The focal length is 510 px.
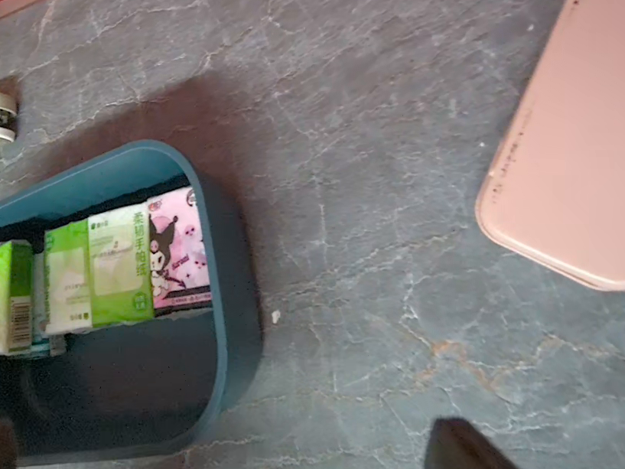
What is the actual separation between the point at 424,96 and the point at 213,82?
0.15m

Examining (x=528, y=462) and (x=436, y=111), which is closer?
(x=528, y=462)

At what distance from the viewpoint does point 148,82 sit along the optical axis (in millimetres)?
382

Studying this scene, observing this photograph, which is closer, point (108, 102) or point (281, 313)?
point (281, 313)

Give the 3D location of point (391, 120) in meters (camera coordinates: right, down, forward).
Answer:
(0.044, -0.064, 0.310)

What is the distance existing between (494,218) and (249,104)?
169 mm

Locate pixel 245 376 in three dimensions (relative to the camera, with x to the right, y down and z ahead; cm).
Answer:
(-4.1, 7.5, 31.3)

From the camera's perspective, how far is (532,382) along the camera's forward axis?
280mm

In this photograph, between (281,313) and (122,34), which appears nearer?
(281,313)

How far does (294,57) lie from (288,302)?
148mm

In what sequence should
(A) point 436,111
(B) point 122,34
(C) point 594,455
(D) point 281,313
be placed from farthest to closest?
(B) point 122,34, (D) point 281,313, (A) point 436,111, (C) point 594,455

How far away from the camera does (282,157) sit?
334 mm

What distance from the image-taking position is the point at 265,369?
0.33m

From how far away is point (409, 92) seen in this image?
307 millimetres

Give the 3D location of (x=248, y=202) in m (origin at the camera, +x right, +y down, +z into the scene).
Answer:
(-0.045, -0.021, 0.343)

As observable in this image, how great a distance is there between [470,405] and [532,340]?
0.04 meters

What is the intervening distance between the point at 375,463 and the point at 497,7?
0.24 m

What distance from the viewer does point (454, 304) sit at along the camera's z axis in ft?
0.96

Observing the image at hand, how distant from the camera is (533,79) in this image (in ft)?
0.84

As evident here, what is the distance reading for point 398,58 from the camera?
310mm

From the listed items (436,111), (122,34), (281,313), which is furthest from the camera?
(122,34)

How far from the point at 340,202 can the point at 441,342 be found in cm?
8.8

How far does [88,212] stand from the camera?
0.38 meters
